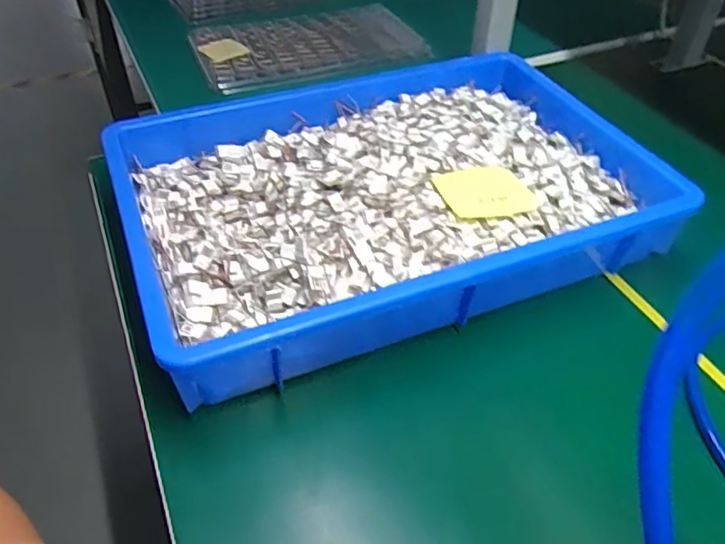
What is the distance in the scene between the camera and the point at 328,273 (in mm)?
454

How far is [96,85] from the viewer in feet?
6.09

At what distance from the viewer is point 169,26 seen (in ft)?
3.30

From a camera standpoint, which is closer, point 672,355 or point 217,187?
point 672,355

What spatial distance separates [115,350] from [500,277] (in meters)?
1.88

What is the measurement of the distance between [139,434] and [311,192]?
1.76 m

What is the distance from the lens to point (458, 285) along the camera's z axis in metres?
0.41

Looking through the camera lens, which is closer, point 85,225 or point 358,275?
point 358,275

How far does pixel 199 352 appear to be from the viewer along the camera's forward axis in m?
0.36

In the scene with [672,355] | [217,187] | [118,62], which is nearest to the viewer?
[672,355]

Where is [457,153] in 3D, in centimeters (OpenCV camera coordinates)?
(8.8, -11.0, 55.0)

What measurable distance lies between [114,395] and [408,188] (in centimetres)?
183.2

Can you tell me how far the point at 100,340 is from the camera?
2007 mm

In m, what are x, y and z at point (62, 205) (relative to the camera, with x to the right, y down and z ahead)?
(-0.940, -0.209, 1.867)

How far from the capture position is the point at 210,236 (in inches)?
18.82

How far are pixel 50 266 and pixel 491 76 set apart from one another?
1.73m

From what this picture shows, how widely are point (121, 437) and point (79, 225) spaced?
72.6 cm

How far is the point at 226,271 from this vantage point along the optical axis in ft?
1.46

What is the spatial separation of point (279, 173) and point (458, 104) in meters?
0.21

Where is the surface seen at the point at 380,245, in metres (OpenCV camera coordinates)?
(0.014, -0.021, 0.471)

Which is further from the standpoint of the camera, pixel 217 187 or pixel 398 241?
pixel 217 187

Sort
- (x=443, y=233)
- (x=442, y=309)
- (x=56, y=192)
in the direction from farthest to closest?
(x=56, y=192), (x=443, y=233), (x=442, y=309)

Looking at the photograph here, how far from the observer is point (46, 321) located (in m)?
1.96
